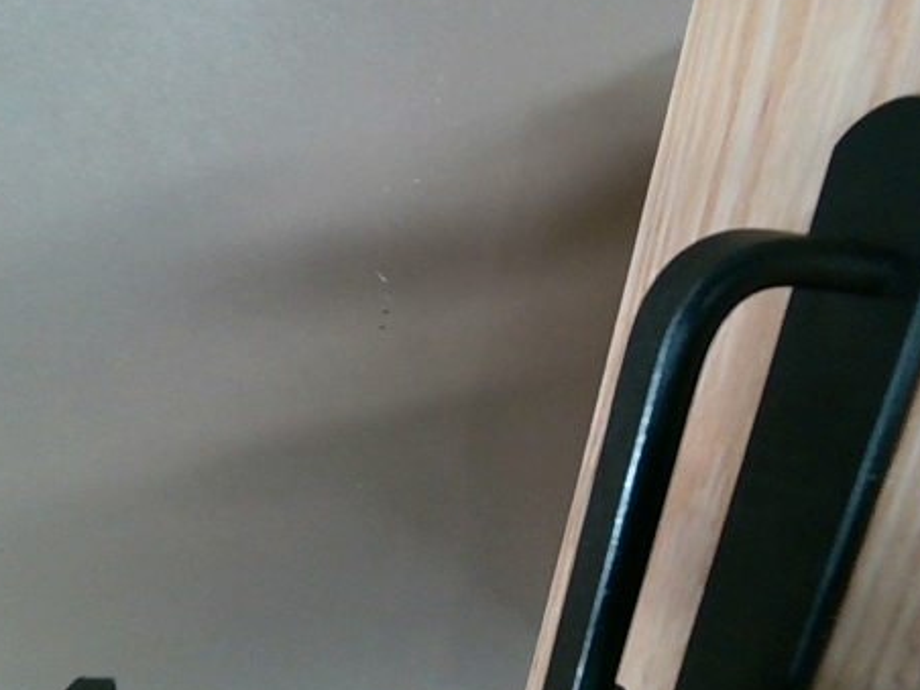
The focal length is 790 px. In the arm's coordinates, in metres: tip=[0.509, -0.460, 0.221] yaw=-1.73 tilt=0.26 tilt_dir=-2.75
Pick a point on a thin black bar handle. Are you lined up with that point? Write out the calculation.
Thin black bar handle: pixel (727, 267)
Going straight down, the gripper lands at: (306, 339)
Gap right in the picture ~ 0.054 m
Gap up in the picture ~ 0.086 m
Picture right, in the arm's axes = (cos(yaw), sin(yaw)) = (cos(-1.73), sin(-1.73)) = (-0.159, -0.987)
Picture up, in the arm's axes = (-sin(yaw), cos(yaw)) = (0.987, -0.159)
Move = gap right * picture right + gap up * picture up = 0.054 * (-0.159, -0.987) + 0.086 * (0.987, -0.159) = (0.076, -0.067) m
New position = tip + move = (0.509, -0.460) + (0.076, -0.067) = (0.585, -0.527) m
Length of the move = sqrt(0.076**2 + (-0.067)**2) = 0.101 m
Lined up (within 0.02 m)? 0.101 >= 0.02, so no
